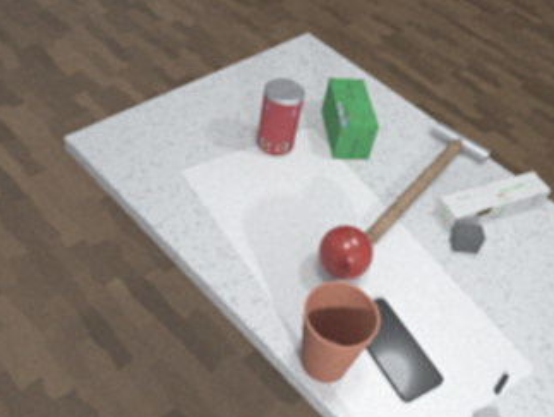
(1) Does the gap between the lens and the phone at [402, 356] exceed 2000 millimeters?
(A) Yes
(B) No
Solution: (B) No
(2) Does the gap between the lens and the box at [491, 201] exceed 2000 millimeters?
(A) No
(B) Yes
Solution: (A) No
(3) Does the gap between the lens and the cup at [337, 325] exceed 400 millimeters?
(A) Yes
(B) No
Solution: (A) Yes
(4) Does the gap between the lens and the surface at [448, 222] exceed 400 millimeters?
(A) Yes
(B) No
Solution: (A) Yes
